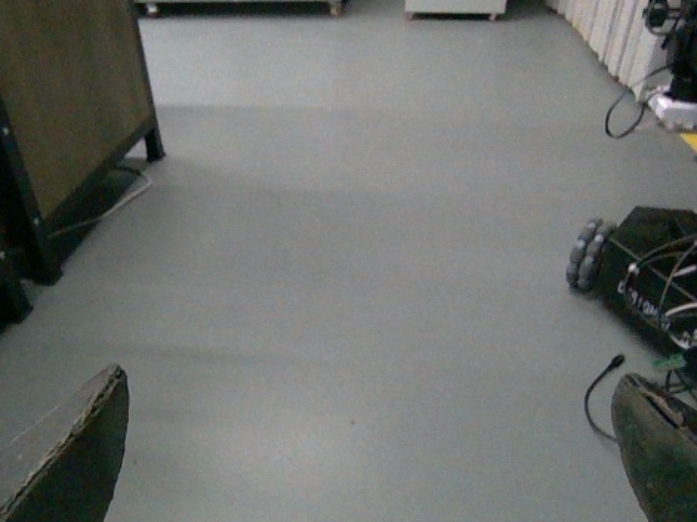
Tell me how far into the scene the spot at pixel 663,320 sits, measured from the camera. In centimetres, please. Estimated at 94.4 cm.
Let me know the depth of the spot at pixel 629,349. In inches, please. Its depth is about 42.0 in.
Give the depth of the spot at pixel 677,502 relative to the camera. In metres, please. It's about 0.086 m away.
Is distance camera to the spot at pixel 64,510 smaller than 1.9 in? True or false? false
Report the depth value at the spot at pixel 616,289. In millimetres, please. 1056 mm.
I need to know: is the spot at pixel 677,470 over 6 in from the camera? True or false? false
